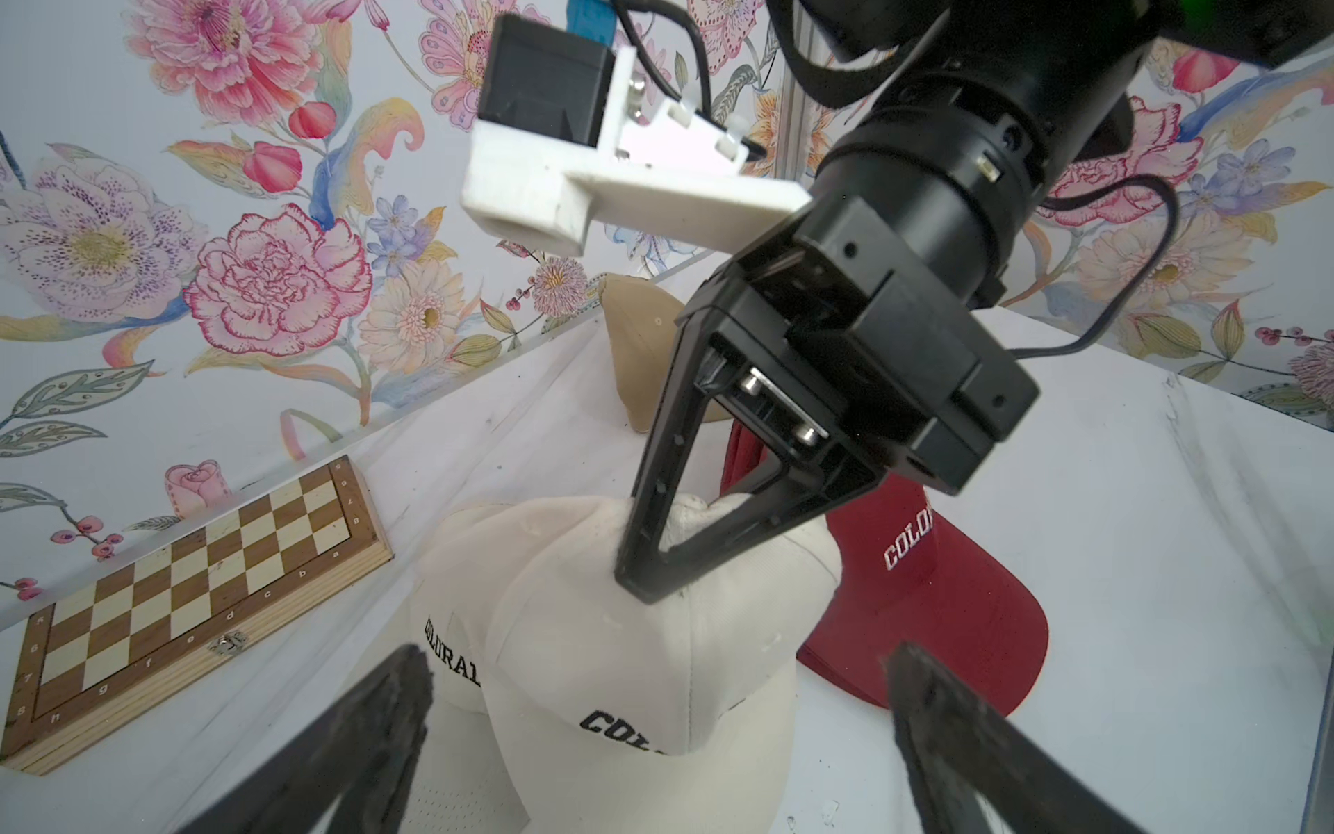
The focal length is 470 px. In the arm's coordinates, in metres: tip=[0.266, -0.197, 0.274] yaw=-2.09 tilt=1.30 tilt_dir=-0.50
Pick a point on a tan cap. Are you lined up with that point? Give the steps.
Tan cap: at (641, 308)
Going straight down, the gripper lands: below the picture
Offset right in the picture ≈ -0.029 m
Offset up in the picture ≈ 0.381 m
Picture right, in the arm's axes = (cos(yaw), sin(yaw)) = (cos(-2.09), sin(-2.09)) = (-0.496, -0.868)
Picture up, in the arm's axes = (-sin(yaw), cos(yaw)) = (0.868, -0.496)
Move = offset right × picture right + offset up × picture up = -0.029 × (-0.496, -0.868) + 0.381 × (0.868, -0.496) = (0.345, -0.164) m
Goal = tip + move = (0.266, -0.197) + (0.345, -0.164) = (0.611, -0.361) m
Distance to move = √(0.345² + (-0.164)²) = 0.382 m
Lined up (within 0.02 m)? 0.382 ≥ 0.02, so no
